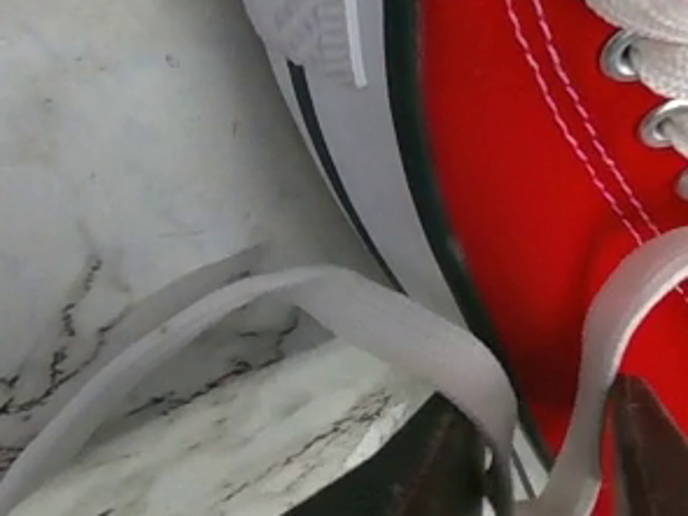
Estimate, in the real 3D scene, the distance from the spot at (684,253) to the spot at (5,66). Use cm. A rough figure will do.
=> 8cm
Estimate, in the real 3D scene, the distance from the spot at (686,57) to the spot at (474,374). Use cm. A rough figure will do.
=> 5cm
Estimate, in the real 3D scene, the distance from the spot at (152,510) to the spot at (178,276). Use cm. A rough figure will do.
=> 4cm
Under 5.7cm from the camera, the spot at (686,57)? (yes/no)
=> no
Given 30cm, is the spot at (684,253) nearer the camera than that? (yes/no)
=> yes
Camera-to-spot at (5,470) range (cm)? A rough figure will do.
=> 14cm
